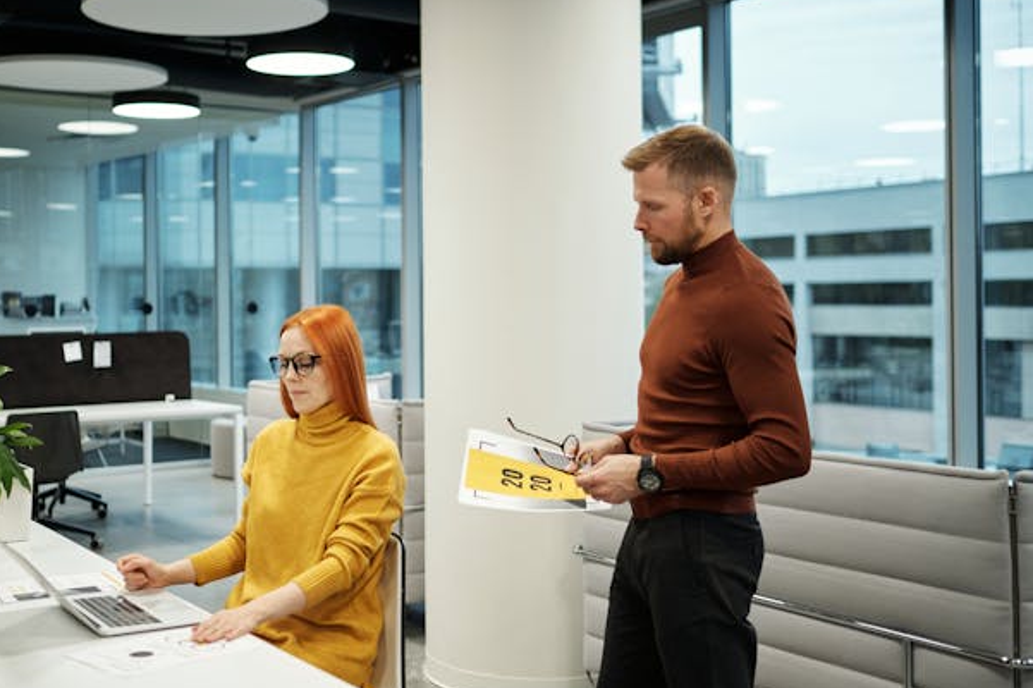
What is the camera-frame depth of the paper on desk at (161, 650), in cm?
202.3
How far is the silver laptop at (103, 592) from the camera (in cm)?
228.7
